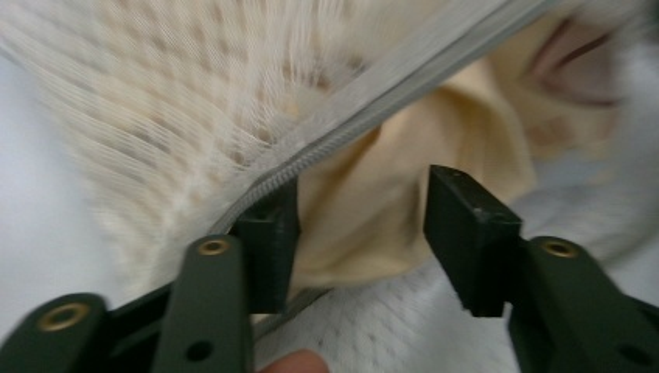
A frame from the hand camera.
**Question:** Looking at this photo, what's the depth of pixel (387, 216)?
**Answer:** It's about 4.3 in away.

**Question:** From where this photo was taken, how far away is pixel (617, 185)?
**Answer:** I'd say 5.5 in.

**Question:** Pick the farther one: pixel (20, 299) or pixel (530, 126).
**Answer:** pixel (530, 126)

**Question:** Nearer to camera: pixel (286, 252), or pixel (53, 292)?
**Answer:** Pixel (286, 252) is the nearer one.

**Question:** What distance separates pixel (530, 126) from pixel (617, 185)?
**Answer:** Close to 1.9 in.

**Question:** how about pixel (66, 98), is it farther than 3 in from the camera
**Answer:** Yes.

**Question:** Roughly how far is pixel (66, 98) from pixel (20, 299) in the actual scene?
**Answer:** About 3.3 in, straight-line.

